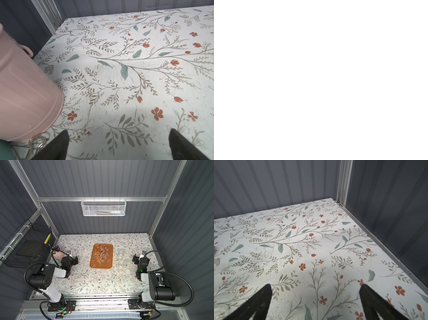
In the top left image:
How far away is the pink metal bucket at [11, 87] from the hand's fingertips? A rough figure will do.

5 inches

